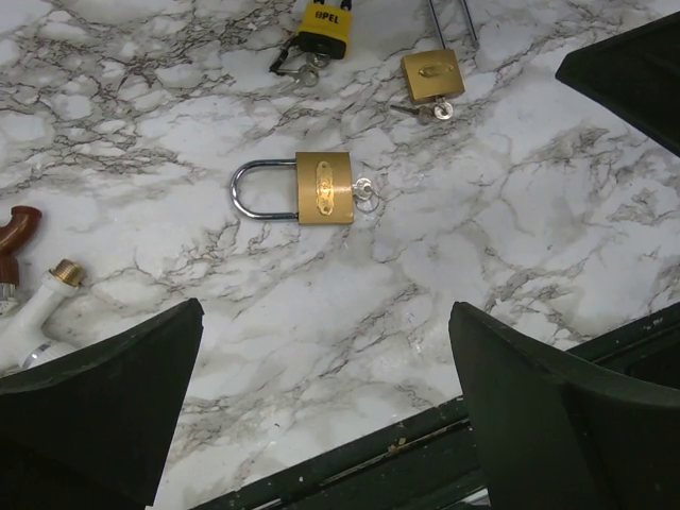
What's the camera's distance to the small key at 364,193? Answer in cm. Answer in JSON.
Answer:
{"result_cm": 40.1}
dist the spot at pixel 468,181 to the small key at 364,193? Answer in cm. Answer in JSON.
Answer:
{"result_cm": 11.0}
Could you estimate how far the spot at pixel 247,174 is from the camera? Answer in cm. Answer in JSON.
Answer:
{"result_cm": 38.1}
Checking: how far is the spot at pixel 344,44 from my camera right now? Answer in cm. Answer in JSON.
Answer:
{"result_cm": 38.0}
